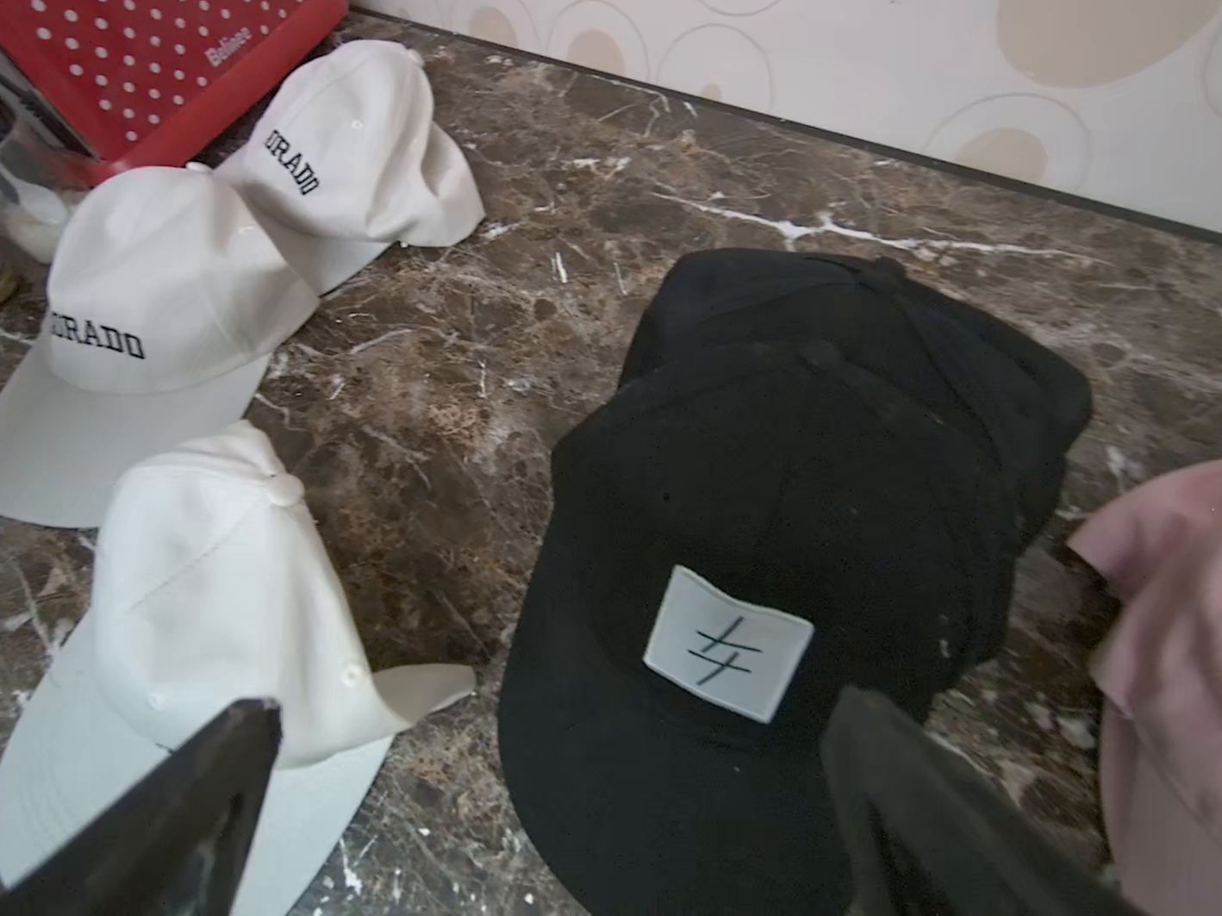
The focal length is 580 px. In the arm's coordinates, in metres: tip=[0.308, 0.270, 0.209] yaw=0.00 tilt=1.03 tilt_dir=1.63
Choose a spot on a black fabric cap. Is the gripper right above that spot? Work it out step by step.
Black fabric cap: at (963, 361)
Going straight down, the gripper lands at: (595, 762)
Gap right in the picture ≈ 0.153 m
Gap up in the picture ≈ 0.129 m
Picture right, in the arm's axes = (cos(yaw), sin(yaw)) = (cos(0.00), sin(0.00)) = (1.000, 0.000)
Picture up, in the arm's axes = (-sin(yaw), cos(yaw)) = (0.000, 1.000)
Move = gap right * picture right + gap up * picture up = 0.153 * (1.000, 0.000) + 0.129 * (0.000, 1.000) = (0.153, 0.129) m
Target = tip + move = (0.308, 0.270) + (0.153, 0.129) = (0.461, 0.399) m
Length of the move = sqrt(0.153^2 + 0.129^2) = 0.200 m
Lined up (within 0.02 m)? 0.200 >= 0.02, so no
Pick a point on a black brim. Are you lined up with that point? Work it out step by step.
Black brim: at (670, 820)
Going straight down, the gripper lands at: (595, 762)
Gap right in the picture ≈ 0.030 m
Gap up in the picture ≈ -0.018 m
Picture right, in the arm's axes = (cos(yaw), sin(yaw)) = (cos(0.00), sin(0.00)) = (1.000, 0.000)
Picture up, in the arm's axes = (-sin(yaw), cos(yaw)) = (0.000, 1.000)
Move = gap right * picture right + gap up * picture up = 0.030 * (1.000, 0.000) + (-0.018) * (0.000, 1.000) = (0.030, -0.018) m
Target = tip + move = (0.308, 0.270) + (0.030, -0.018) = (0.338, 0.252) m
Length of the move = sqrt(0.030^2 + (-0.018)^2) = 0.035 m
Lined up (within 0.02 m)? 0.035 >= 0.02, so no
